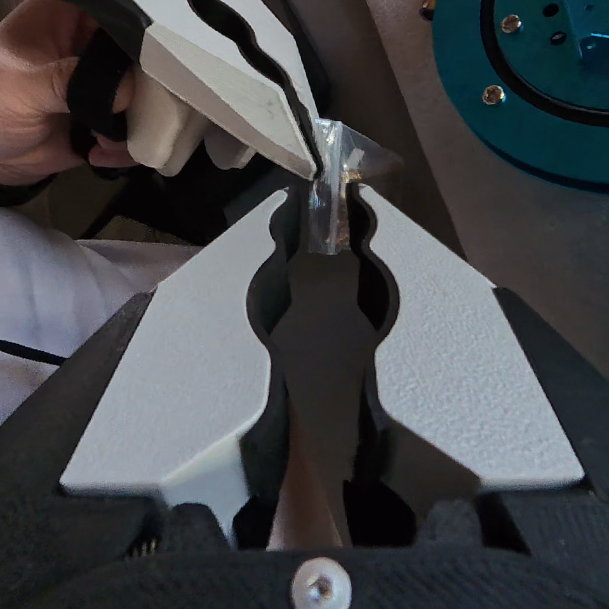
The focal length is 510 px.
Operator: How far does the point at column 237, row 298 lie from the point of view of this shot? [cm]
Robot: 9.4
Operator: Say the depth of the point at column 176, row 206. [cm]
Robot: 25.2
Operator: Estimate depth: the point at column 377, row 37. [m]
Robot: 0.210
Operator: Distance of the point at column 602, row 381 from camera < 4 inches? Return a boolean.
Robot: True
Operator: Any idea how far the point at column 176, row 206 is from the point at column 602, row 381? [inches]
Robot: 8.4
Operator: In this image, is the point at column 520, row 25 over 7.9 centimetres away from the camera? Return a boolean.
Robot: True
